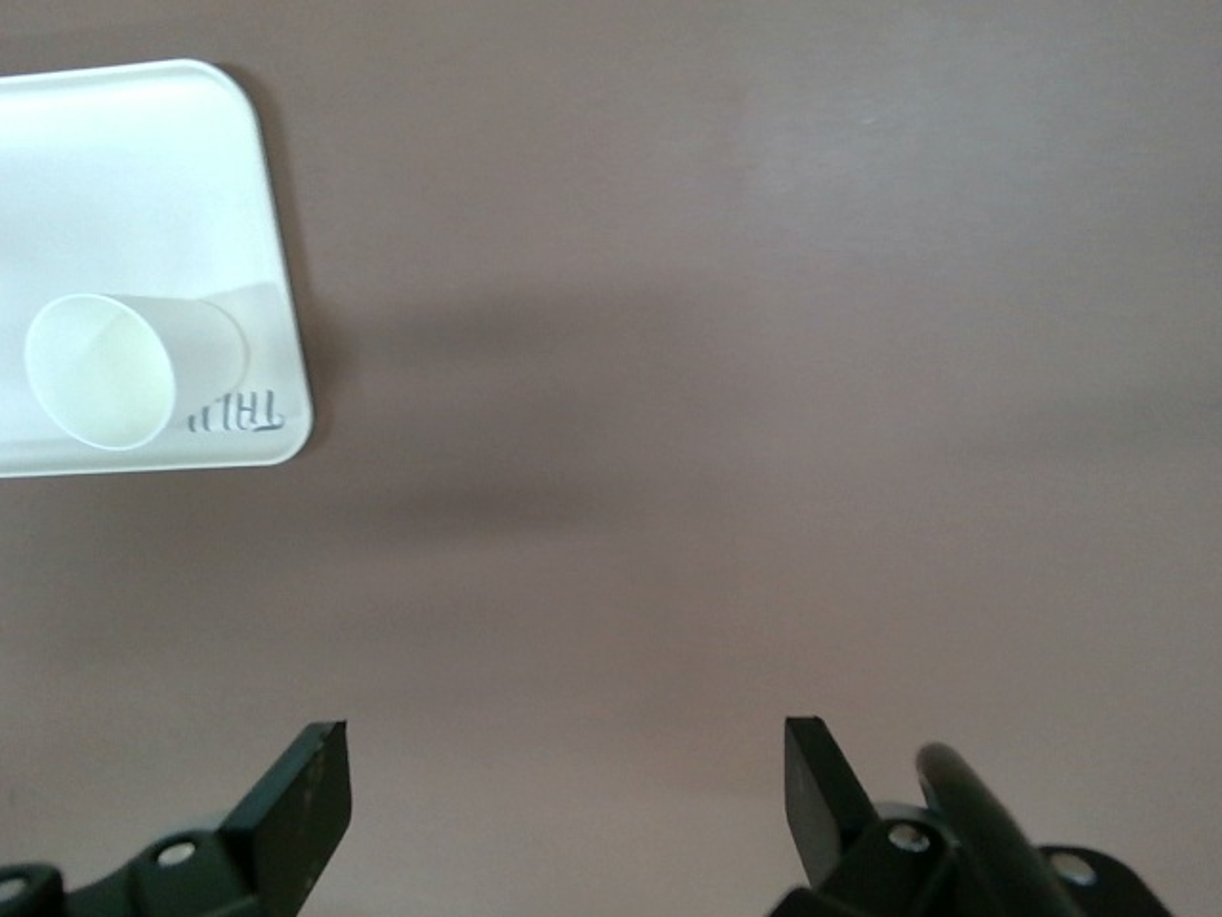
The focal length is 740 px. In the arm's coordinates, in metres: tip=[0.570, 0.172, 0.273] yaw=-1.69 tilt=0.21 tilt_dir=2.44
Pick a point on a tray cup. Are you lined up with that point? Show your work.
Tray cup: pixel (126, 363)
Where the gripper would land: (645, 429)
Error right in the picture ≈ -0.304 m
Error up in the picture ≈ 0.038 m
Picture right, in the arm's axes = (cos(yaw), sin(yaw)) = (cos(-1.69), sin(-1.69)) = (-0.119, -0.993)
Picture up, in the arm's axes = (-sin(yaw), cos(yaw)) = (0.993, -0.119)
Move = error right × picture right + error up × picture up = -0.304 × (-0.119, -0.993) + 0.038 × (0.993, -0.119) = (0.074, 0.297) m
Target = tip + move = (0.570, 0.172) + (0.074, 0.297) = (0.644, 0.469) m
Length of the move = √(0.074² + 0.297²) = 0.306 m
Lined up (within 0.02 m)? 0.306 ≥ 0.02, so no
